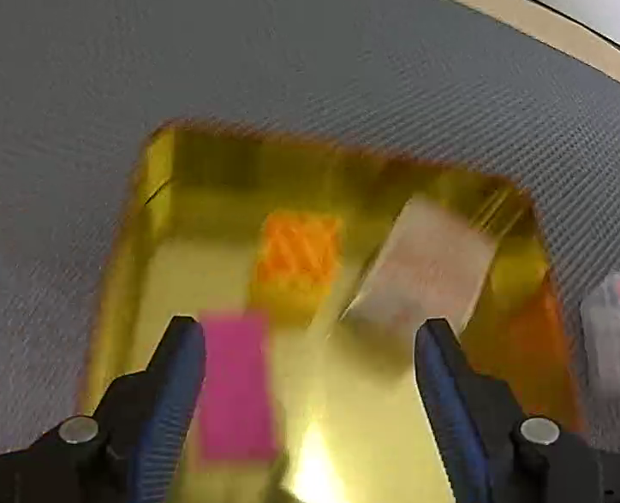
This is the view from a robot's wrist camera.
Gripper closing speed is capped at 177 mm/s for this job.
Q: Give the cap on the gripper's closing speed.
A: 177 mm/s
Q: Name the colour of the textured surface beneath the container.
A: The textured surface is grey.
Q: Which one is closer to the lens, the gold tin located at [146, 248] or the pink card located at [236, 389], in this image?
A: pink card
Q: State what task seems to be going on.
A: Picking or placing small items in a container
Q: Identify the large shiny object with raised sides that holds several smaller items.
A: It is a gold-coloured tin or tray.
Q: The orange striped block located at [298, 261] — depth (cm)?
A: 21.5
